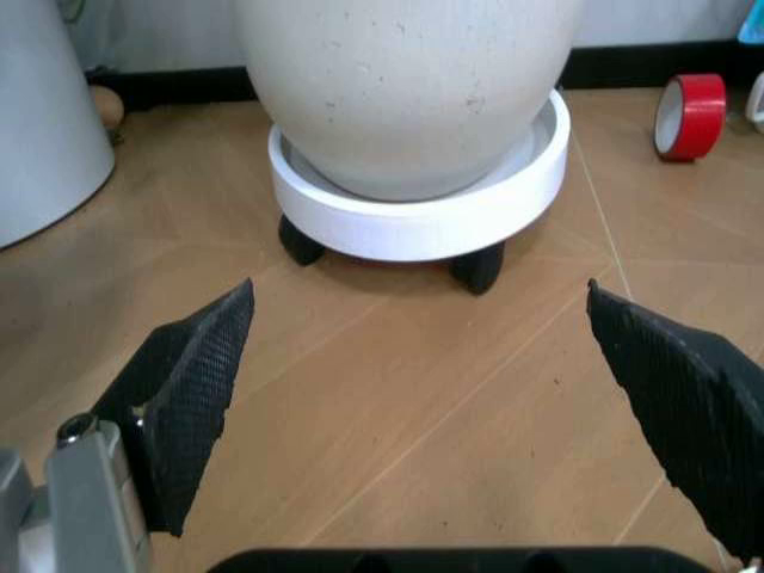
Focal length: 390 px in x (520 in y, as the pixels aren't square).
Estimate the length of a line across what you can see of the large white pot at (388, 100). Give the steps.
Actual span ≈ 28.7 cm
Edge pixels: (262, 100), (544, 100)
Apparent span = 544 − 262 = 282 px
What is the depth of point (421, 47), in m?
0.31
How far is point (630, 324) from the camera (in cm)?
10.3
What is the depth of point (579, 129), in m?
0.70
